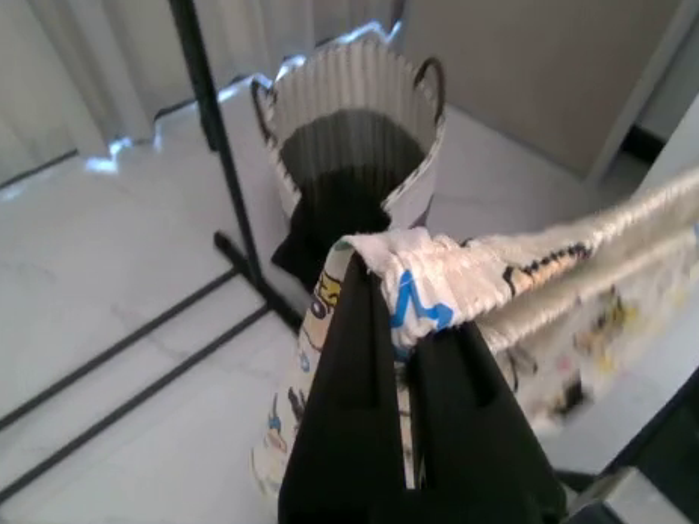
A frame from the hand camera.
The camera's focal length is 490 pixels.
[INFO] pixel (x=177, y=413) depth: 102cm.
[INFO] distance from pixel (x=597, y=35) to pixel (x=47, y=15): 137cm.
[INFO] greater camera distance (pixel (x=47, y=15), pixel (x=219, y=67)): Pixel (x=219, y=67).
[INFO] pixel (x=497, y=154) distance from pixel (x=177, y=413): 115cm.
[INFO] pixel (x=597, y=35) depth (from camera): 124cm.
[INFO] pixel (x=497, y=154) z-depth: 152cm.
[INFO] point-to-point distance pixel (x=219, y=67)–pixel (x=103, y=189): 57cm.
